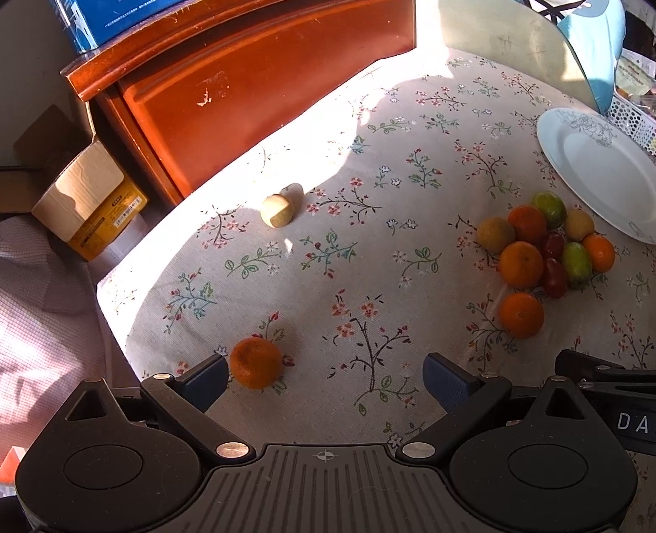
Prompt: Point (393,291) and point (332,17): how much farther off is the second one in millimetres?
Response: 77 mm

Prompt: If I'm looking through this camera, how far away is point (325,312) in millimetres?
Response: 208 mm

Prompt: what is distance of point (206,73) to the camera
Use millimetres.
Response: 236 mm

